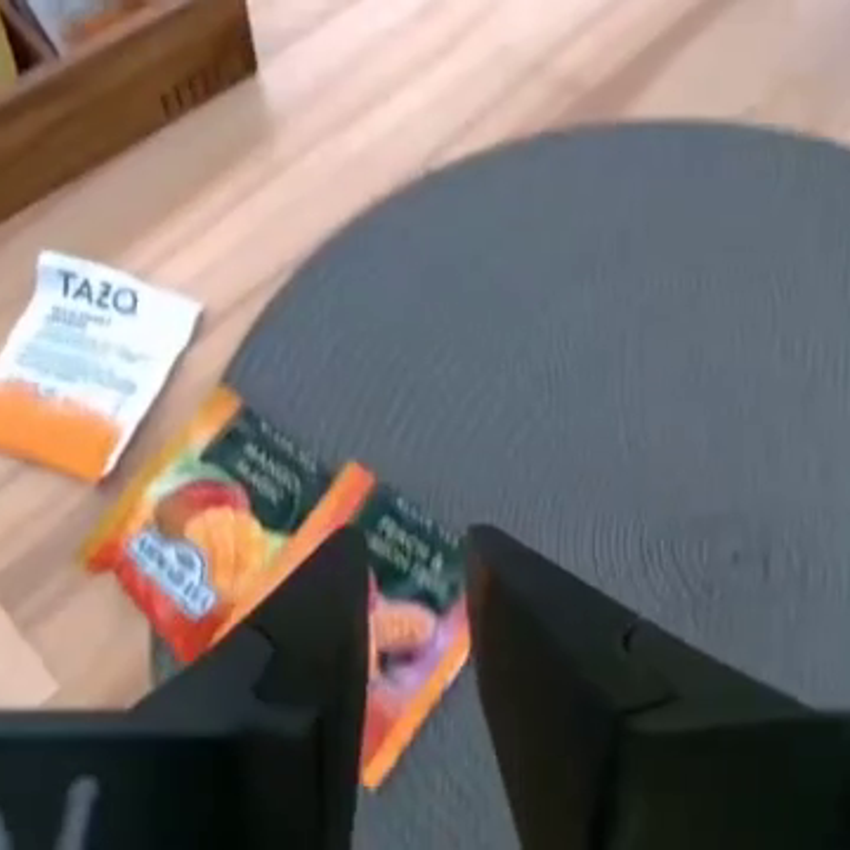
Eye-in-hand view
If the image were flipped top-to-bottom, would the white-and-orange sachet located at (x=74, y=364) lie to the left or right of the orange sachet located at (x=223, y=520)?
left

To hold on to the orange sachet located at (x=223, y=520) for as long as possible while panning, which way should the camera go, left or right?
left

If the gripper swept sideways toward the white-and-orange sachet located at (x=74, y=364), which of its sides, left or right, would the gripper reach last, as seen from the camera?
left

